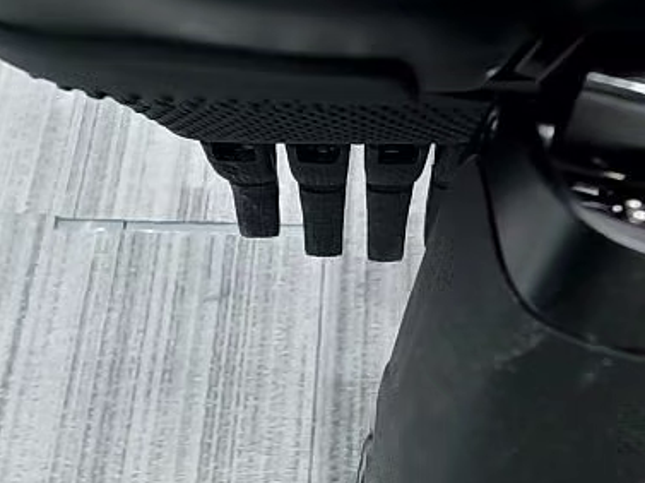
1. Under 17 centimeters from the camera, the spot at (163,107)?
yes
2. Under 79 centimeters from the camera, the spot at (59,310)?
yes
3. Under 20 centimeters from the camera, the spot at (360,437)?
no
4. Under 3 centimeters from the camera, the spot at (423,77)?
no
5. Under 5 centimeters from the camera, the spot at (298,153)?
no
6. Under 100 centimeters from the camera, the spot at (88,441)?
yes
